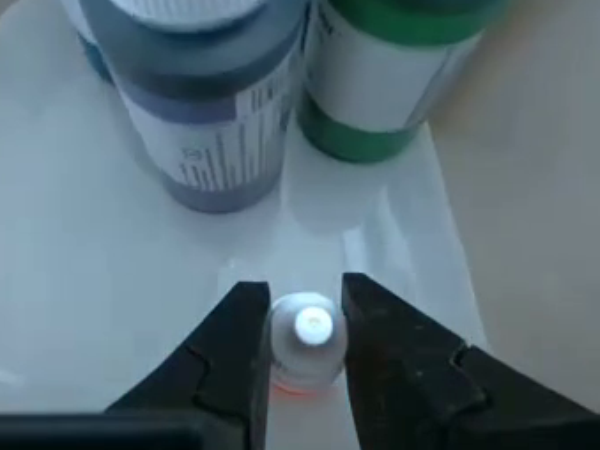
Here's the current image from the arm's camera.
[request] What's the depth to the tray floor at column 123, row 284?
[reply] Maybe 5.8 in.
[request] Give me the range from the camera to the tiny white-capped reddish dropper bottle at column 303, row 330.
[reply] Roughly 3.8 in.
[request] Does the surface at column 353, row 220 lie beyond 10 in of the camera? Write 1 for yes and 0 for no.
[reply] 0
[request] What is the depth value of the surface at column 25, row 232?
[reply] Estimated at 5.8 in.
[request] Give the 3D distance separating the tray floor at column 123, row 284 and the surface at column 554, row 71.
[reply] About 4.3 in, straight-line.
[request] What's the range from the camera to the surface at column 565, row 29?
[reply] 4.2 in from the camera.
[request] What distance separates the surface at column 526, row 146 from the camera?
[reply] It's 5.0 in away.
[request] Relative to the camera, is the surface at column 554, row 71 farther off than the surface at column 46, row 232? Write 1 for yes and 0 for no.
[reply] 0
